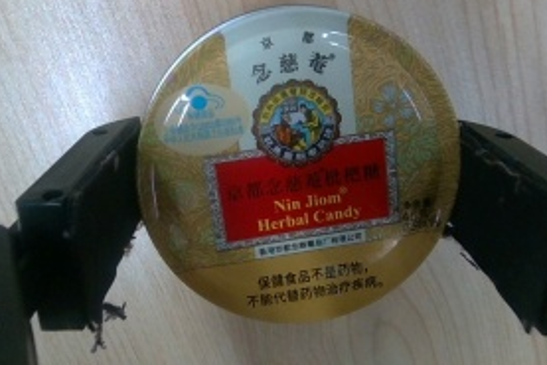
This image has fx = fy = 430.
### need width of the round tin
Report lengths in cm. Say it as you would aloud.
six centimetres

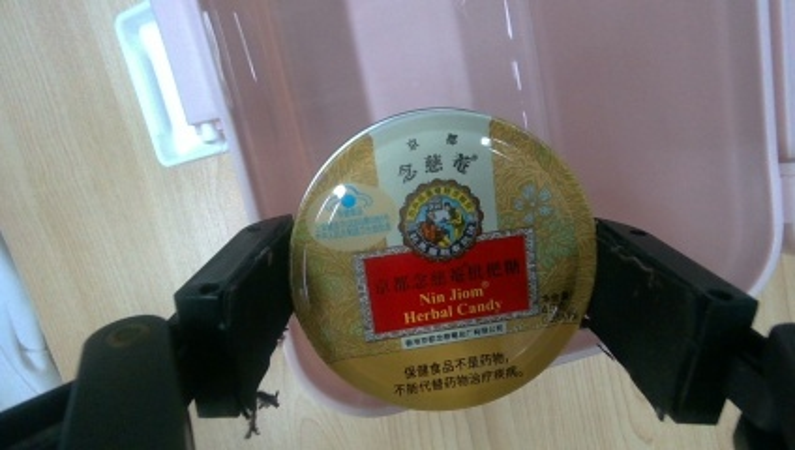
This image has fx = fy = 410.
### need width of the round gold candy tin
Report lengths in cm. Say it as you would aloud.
six centimetres

